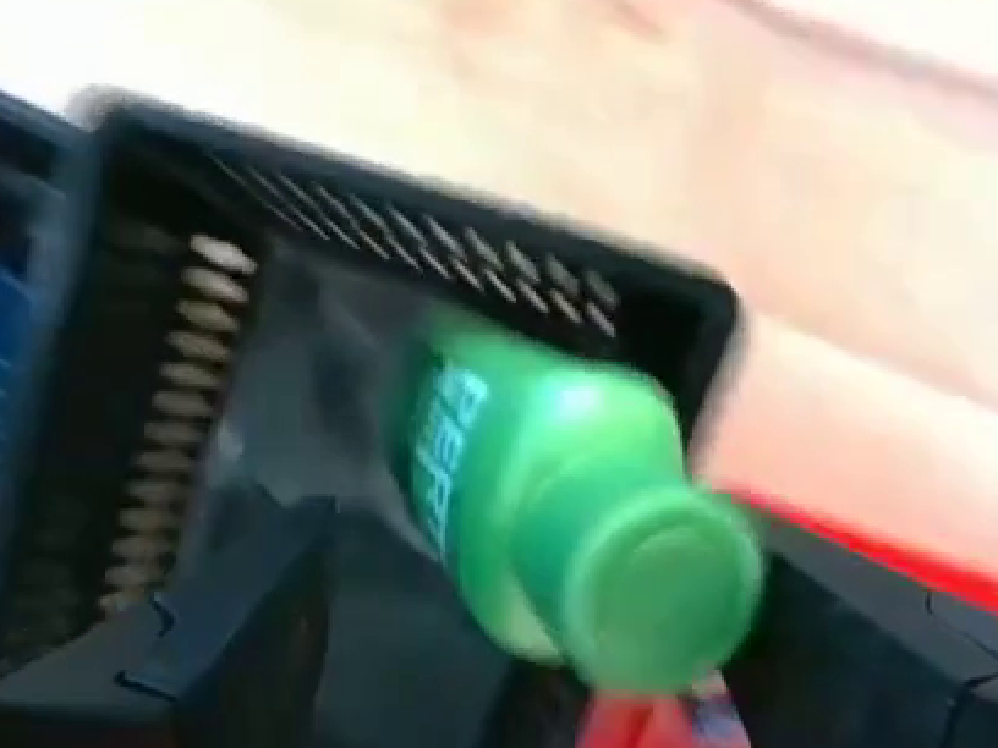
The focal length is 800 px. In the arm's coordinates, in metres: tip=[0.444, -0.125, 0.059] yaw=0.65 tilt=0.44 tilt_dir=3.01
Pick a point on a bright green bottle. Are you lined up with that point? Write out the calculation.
Bright green bottle: at (568, 517)
Going straight down, the gripper lands at: (532, 541)
Offset right in the picture ≈ 0.010 m
Offset up in the picture ≈ 0.009 m
Picture right, in the arm's axes = (cos(yaw), sin(yaw)) = (cos(0.65), sin(0.65)) = (0.796, 0.605)
Picture up, in the arm's axes = (-sin(yaw), cos(yaw)) = (-0.605, 0.796)
Move = offset right * picture right + offset up * picture up = 0.010 * (0.796, 0.605) + 0.009 * (-0.605, 0.796) = (0.003, 0.013) m
Goal = tip + move = (0.444, -0.125) + (0.003, 0.013) = (0.447, -0.112) m
Distance to move = sqrt(0.003^2 + 0.013^2) = 0.013 m
Lined up (within 0.02 m)? 0.013 < 0.02, so yes
